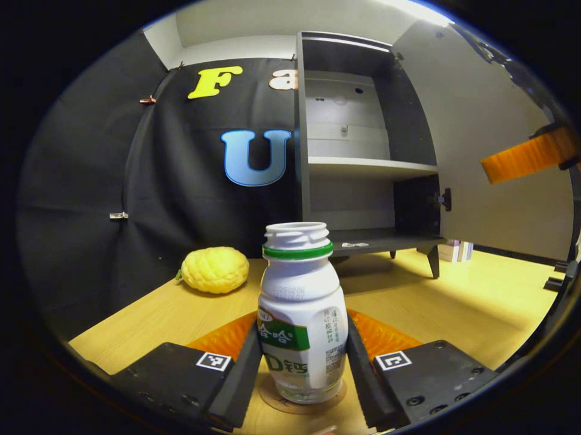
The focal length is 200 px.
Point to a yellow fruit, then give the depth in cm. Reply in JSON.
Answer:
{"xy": [214, 269], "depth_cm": 41.0}

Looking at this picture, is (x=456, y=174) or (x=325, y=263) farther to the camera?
(x=456, y=174)

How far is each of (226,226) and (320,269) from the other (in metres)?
0.76

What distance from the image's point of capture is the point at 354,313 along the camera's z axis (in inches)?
4.78

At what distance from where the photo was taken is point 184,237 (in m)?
0.80

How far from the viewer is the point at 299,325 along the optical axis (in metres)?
0.09

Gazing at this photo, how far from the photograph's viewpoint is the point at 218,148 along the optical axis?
0.78m

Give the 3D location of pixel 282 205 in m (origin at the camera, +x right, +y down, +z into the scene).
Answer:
(-0.035, -0.057, 0.815)

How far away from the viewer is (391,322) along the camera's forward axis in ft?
0.88

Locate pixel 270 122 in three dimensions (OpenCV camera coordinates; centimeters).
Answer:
(-9.8, -50.4, 80.2)

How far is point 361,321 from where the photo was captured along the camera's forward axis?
0.11m

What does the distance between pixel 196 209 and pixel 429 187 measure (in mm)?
873

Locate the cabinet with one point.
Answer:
[353, 157]

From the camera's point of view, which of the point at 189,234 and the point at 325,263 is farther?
the point at 189,234

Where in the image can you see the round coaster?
(304, 408)

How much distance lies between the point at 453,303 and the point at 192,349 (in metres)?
0.47

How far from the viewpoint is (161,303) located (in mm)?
329

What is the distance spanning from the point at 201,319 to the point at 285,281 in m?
0.32

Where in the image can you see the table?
[461, 302]

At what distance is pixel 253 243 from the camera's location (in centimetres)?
81.3

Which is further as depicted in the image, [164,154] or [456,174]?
[164,154]

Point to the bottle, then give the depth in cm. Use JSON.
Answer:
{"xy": [302, 319], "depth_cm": 8.7}
